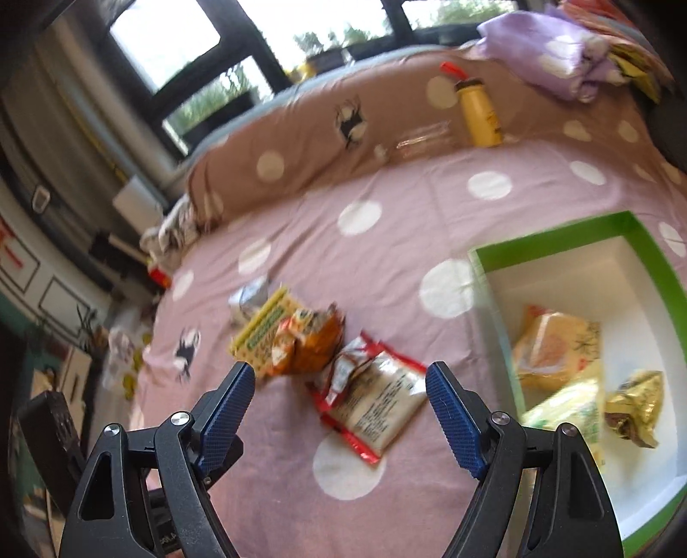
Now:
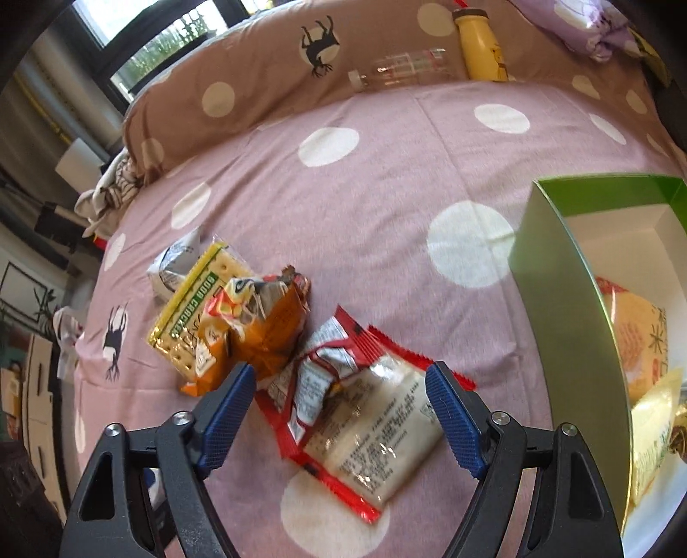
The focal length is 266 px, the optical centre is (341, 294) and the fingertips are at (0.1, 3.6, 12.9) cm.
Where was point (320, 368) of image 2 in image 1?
[347, 360]
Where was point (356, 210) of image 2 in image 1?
[377, 269]
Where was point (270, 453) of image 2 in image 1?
[312, 419]
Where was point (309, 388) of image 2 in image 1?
[340, 371]
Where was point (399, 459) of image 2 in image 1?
[392, 418]
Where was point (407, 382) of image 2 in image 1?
[399, 372]
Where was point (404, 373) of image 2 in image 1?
[398, 367]
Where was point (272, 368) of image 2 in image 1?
[319, 365]
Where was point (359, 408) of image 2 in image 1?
[370, 388]
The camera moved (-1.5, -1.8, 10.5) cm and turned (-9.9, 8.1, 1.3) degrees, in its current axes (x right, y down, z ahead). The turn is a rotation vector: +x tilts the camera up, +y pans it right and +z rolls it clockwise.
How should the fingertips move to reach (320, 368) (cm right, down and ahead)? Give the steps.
Same point in image 1: (347, 360)
Lens distortion: small
Without the rotation = (347, 360) rotated by (9.9, -8.1, -1.3) degrees = (310, 313)
Parallax in y = 313 - 368 = -55 px
Pixels from centre = 313 - 294 = 19 px
Depth = (focal length * move down - pixels from centre * move ahead) / parallax = (266 * (-1.8) - 19 * 10.5) / (-55) = (-478.8 - 199.5) / (-55) = -678.3 / (-55) = 12.3 cm
Right of the camera = (x - centre x) * depth / focal length = (320 - 341) * 12.3 / 266 = -1.0 cm
Down from the camera = (y - centre y) * depth / focal length = (368 - 294) * 12.3 / 266 = 3.4 cm
Offset = (right, down, depth) - fingertips = (-1.0, 3.4, 12.3) - (0.1, 3.6, 12.9) = (-1.1, -0.2, -0.6) cm
Would the fingertips close on that exact spot? yes
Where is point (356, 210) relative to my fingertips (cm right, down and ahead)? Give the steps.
Same point in image 1: (377, 269)
Lens distortion: too large to triangulate
Depth by eye ~ 20.5 cm
Right of the camera ~ 1.2 cm
Down from the camera ~ -6.7 cm
Offset = (right, down, depth) - fingertips = (1.2, -6.7, 20.5) - (0.1, 3.6, 12.9) = (1.1, -10.3, 7.6) cm
Would the fingertips close on that exact spot? no
